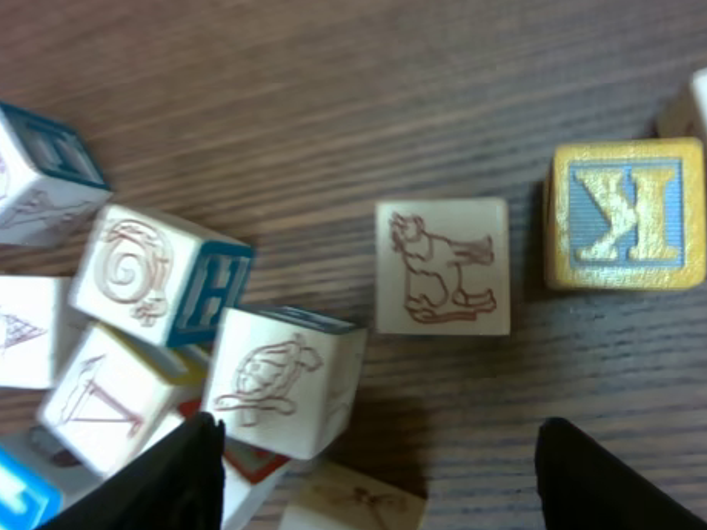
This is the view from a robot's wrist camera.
Q1. how far away is the spot at pixel [180, 352] from the camera in this shot
Measure in cm. A rough figure will do. Just the number.
A1. 14

Q2. Work out how far the spot at pixel [555, 363] is from the camera's viewpoint. Measure in cm. A rough figure will do. Just the number.
A2. 13

Q3. What's the range from the camera to the spot at pixel [506, 453]? Measure in cm. A rough figure will do. Just the number.
A3. 13

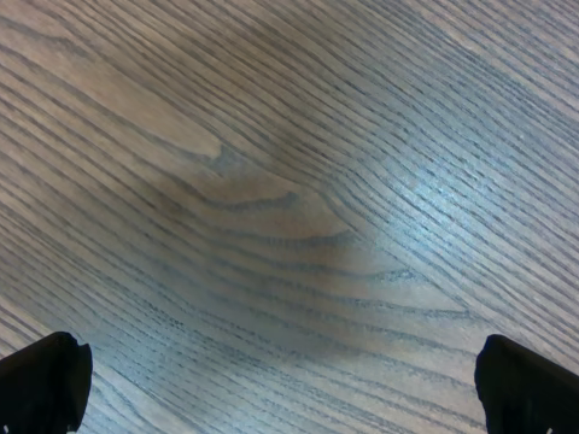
Q4. how far away is the spot at pixel [161, 398] from the camera in this shot
Measure in cm. A rough figure will do. Just the number.
A4. 19

Q5. Work out how far the spot at pixel [303, 130] is from the camera's viewpoint. Measure in cm. A rough figure will do. Just the number.
A5. 17

Q6. What's the range from the camera to the spot at pixel [94, 94]? Measure in cm. A rough figure will do. Just the number.
A6. 17

